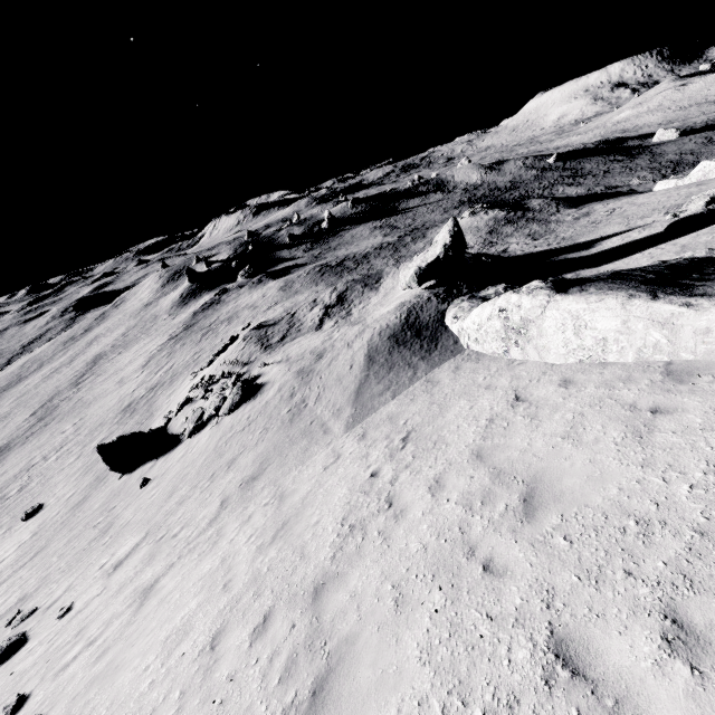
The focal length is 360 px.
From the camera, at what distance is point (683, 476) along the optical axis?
492cm

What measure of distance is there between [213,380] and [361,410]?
50.6 ft

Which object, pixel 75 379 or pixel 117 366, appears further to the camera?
pixel 75 379

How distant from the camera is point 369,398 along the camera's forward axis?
13.5 m

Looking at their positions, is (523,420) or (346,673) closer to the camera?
(346,673)

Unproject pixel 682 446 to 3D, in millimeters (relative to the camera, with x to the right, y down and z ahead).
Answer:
(4879, 1335, 5375)

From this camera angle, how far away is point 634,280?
9.78m

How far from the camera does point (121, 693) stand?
22.0ft

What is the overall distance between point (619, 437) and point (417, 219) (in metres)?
76.9

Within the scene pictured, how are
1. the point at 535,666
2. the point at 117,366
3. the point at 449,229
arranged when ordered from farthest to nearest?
the point at 117,366, the point at 449,229, the point at 535,666

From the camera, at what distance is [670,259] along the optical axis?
1283 centimetres

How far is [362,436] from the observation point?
11586 millimetres

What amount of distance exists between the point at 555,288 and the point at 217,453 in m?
14.5

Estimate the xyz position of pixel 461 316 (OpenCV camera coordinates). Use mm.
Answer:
(4426, -1728, 15148)

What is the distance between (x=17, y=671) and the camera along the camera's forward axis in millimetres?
9562

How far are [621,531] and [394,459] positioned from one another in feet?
17.2

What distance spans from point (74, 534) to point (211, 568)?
532 inches

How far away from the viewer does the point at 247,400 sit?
1842 cm

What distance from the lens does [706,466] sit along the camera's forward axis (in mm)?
4887

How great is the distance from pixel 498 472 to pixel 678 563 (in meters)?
3.02

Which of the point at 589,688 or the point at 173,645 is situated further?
the point at 173,645

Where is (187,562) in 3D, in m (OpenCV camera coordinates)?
(-4.74, 5.70, 9.95)

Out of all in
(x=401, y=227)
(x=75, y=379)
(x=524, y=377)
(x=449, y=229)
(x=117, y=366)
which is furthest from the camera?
(x=401, y=227)
